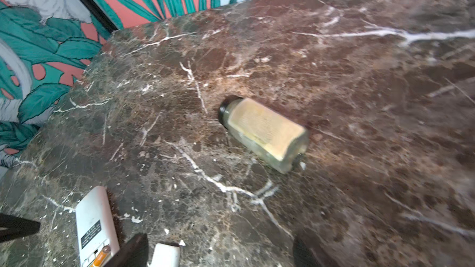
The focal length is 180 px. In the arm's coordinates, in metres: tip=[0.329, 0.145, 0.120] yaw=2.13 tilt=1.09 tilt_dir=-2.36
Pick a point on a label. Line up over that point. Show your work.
Label: at (95, 229)
Where the gripper would land: (261, 253)
Error right in the picture ≈ -0.230 m
Error up in the picture ≈ 0.033 m
Picture right, in the arm's axes = (cos(yaw), sin(yaw)) = (cos(2.13), sin(2.13)) = (-0.531, 0.848)
Picture up, in the arm's axes = (-sin(yaw), cos(yaw)) = (-0.848, -0.531)
Move = error right · picture right + error up · picture up = -0.230 · (-0.531, 0.848) + 0.033 · (-0.848, -0.531) = (0.094, -0.213) m
Goal = tip + move = (0.329, 0.145) + (0.094, -0.213) = (0.423, -0.068) m
Length of the move = √(0.094² + (-0.213)²) = 0.233 m
Lined up already (within 0.02 m)? 0.233 ≥ 0.02, so no
